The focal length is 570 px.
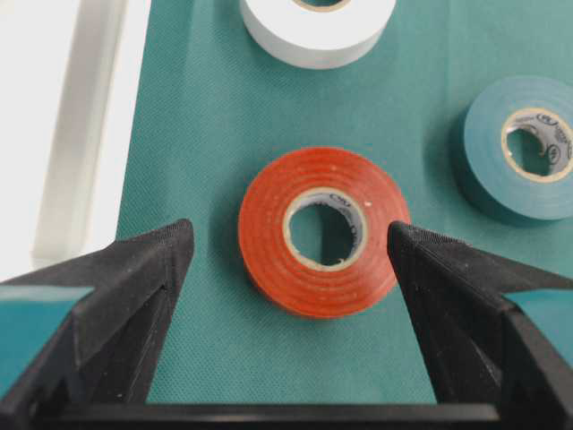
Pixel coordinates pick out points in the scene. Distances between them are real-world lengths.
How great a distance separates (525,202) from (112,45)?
0.658 feet

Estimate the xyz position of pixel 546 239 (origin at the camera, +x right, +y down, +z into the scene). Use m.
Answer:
(0.126, 0.014, 0.266)

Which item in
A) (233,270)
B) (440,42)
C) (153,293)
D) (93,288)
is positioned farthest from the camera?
(440,42)

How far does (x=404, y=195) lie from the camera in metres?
0.264

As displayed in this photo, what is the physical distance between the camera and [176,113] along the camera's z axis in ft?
0.859

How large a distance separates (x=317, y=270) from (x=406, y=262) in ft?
0.260

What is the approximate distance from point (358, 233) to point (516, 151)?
9.4 centimetres

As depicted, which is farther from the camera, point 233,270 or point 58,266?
point 233,270

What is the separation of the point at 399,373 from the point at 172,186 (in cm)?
12.8

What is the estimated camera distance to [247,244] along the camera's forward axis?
23.1cm

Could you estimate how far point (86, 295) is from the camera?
101mm

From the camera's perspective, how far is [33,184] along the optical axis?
0.802ft

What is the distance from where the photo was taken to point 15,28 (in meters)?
0.261

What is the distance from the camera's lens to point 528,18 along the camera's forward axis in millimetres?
298

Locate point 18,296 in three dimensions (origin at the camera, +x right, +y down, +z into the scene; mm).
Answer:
(-45, 15, 99)

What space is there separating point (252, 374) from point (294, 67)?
5.64 inches

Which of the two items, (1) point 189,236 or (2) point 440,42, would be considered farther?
(2) point 440,42

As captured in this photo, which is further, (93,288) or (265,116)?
(265,116)

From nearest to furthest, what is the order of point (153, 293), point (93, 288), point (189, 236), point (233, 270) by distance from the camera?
point (93, 288) → point (153, 293) → point (189, 236) → point (233, 270)

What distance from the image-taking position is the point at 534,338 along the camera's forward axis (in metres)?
0.088

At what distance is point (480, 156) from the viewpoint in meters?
0.253

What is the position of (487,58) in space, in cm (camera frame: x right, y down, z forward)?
(10.7, -7.7, 28.8)

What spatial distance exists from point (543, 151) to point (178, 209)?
177mm
